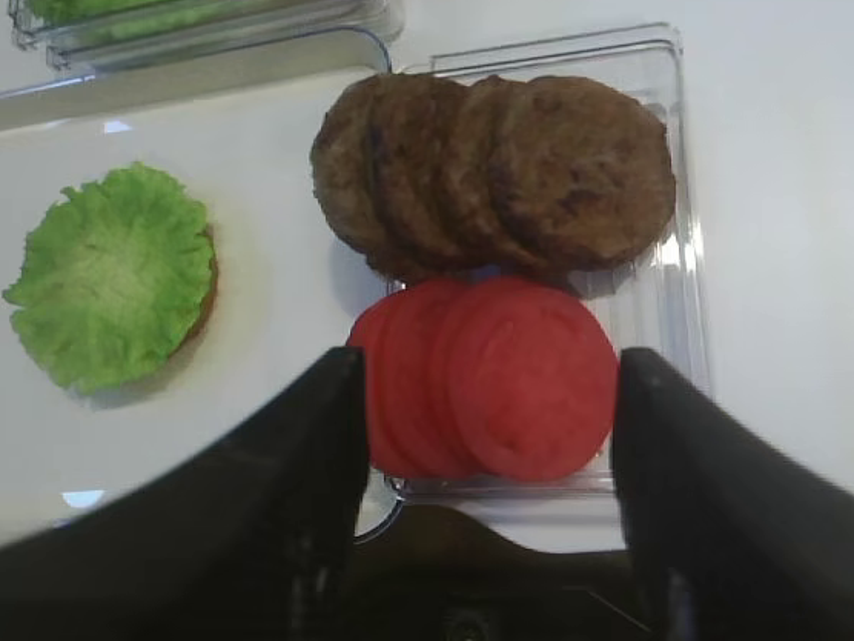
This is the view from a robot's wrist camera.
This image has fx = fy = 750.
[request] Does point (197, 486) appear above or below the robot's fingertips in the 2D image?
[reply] below
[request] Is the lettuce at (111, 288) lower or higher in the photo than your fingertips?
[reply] higher
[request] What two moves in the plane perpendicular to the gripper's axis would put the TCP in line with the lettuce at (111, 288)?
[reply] left 19.3 centimetres and down 9.3 centimetres
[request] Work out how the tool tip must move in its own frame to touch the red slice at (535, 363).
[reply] right 1.9 centimetres, down 9.3 centimetres and forward 17.0 centimetres
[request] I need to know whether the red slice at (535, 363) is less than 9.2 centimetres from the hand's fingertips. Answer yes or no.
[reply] no
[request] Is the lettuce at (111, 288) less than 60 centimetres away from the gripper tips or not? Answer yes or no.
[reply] yes
